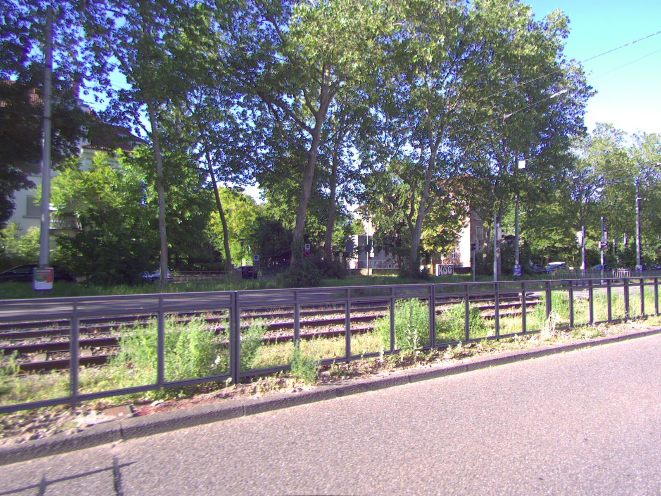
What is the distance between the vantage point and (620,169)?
47202mm

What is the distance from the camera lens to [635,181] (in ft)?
175

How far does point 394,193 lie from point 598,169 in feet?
94.7

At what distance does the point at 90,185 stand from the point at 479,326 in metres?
33.4

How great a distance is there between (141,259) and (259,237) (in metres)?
33.6

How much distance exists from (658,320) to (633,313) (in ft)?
1.71

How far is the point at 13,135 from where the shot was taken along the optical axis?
20.4 m

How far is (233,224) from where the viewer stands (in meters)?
59.9

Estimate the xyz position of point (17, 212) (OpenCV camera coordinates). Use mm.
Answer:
(-25130, -2718, 32223)

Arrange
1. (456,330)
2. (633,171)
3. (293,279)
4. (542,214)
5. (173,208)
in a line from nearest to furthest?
(456,330), (293,279), (173,208), (542,214), (633,171)

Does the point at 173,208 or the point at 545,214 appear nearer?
the point at 173,208

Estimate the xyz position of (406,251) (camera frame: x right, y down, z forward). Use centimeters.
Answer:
(618, 29, 3327)

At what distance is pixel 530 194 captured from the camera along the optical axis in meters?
39.9

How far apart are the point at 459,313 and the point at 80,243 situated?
1949cm

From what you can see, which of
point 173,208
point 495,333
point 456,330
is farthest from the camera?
point 173,208

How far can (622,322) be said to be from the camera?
8.31 meters

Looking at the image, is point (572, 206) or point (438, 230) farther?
point (438, 230)

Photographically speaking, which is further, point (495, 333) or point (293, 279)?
point (293, 279)

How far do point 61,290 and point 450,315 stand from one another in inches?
654

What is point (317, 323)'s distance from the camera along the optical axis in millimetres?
9698

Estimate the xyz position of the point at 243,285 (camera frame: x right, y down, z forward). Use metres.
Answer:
(-4.42, 1.84, 20.59)

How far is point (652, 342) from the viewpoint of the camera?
7.22 m

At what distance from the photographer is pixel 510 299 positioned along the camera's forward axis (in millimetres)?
16218
